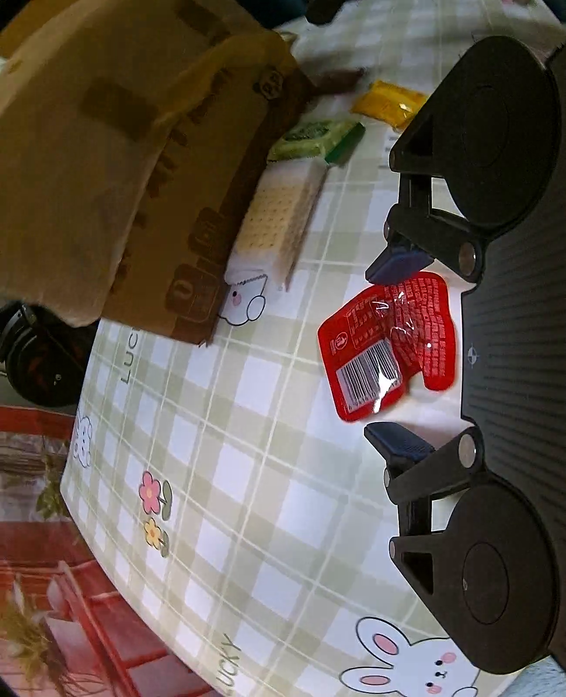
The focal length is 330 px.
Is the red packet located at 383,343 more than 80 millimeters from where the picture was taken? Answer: Yep
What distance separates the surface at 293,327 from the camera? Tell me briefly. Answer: It's roughly 229 millimeters from the lens.
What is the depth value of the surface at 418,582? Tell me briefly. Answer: 71 millimeters or so.
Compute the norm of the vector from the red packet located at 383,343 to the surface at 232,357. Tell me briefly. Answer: Somewhere around 123 millimeters.
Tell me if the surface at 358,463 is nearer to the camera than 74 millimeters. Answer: Nope
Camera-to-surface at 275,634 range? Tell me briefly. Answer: Depth: 181 millimeters.
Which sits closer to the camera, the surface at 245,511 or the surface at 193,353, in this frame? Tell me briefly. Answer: The surface at 245,511 is the nearer one.
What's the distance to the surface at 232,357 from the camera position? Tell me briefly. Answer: Close to 252 millimeters.
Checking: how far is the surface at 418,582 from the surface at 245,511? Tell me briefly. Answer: roughly 172 millimeters
